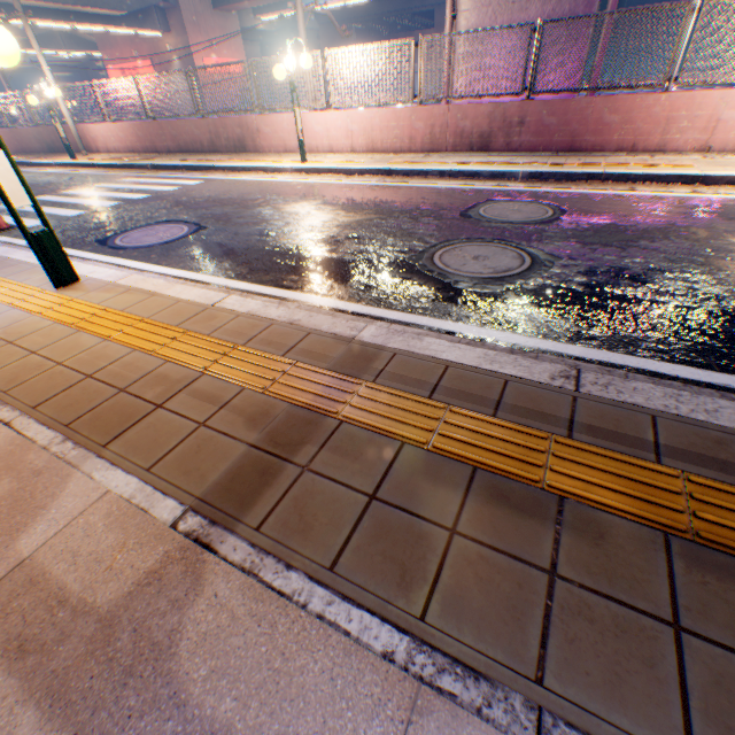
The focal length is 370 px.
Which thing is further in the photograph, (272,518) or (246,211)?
(246,211)

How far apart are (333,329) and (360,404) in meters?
0.86

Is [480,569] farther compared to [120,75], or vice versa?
[120,75]

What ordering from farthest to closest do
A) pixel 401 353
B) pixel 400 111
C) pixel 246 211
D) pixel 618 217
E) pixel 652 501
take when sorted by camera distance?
1. pixel 400 111
2. pixel 246 211
3. pixel 618 217
4. pixel 401 353
5. pixel 652 501

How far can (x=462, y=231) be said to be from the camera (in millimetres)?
4961

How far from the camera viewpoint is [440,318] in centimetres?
312

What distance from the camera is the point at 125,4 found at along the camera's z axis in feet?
86.3

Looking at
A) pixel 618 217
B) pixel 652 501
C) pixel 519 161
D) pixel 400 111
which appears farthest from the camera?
pixel 400 111

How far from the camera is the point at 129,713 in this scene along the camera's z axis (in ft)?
3.39

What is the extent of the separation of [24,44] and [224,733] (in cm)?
5348

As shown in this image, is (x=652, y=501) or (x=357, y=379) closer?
(x=652, y=501)

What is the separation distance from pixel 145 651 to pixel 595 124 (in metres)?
10.3

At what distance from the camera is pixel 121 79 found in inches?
495

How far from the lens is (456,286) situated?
3.60 m

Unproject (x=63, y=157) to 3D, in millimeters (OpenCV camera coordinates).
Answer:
(-12405, -8559, 15008)

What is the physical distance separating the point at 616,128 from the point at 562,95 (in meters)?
2.17

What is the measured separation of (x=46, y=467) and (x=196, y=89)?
1405cm

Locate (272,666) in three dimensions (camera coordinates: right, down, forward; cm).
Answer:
(-28, 90, 110)

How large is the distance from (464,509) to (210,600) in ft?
3.20

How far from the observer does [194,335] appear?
2.69 m

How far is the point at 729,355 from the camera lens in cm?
249

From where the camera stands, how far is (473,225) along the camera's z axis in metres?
5.13

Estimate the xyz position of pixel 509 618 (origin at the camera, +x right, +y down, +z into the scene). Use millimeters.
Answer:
(448, 792, 1160)
